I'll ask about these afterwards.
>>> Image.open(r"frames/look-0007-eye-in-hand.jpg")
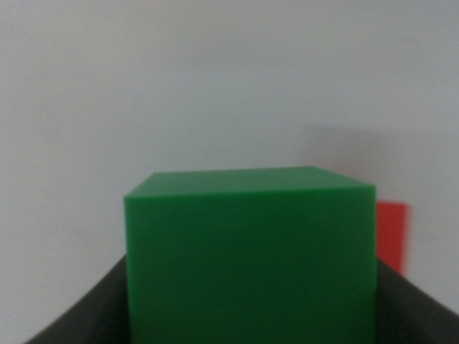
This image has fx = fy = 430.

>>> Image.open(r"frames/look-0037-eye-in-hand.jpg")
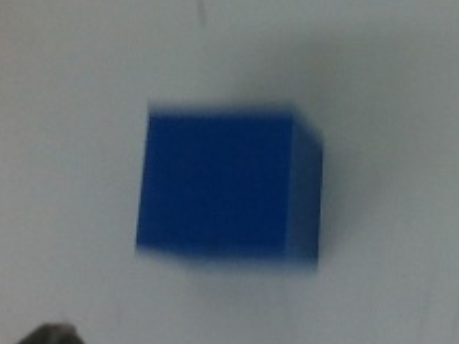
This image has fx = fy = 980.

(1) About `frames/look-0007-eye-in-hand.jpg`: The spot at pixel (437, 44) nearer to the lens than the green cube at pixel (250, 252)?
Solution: no
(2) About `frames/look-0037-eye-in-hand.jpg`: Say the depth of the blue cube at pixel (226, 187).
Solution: 12.2 in
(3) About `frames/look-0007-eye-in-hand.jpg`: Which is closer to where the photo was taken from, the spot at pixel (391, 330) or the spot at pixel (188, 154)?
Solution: the spot at pixel (391, 330)
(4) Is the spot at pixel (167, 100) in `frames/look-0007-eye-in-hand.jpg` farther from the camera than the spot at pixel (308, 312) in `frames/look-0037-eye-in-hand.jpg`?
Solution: no
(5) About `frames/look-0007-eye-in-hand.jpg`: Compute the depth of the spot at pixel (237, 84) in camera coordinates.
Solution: 10.8 in
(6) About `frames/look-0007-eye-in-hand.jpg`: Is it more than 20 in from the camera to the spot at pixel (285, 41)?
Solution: no
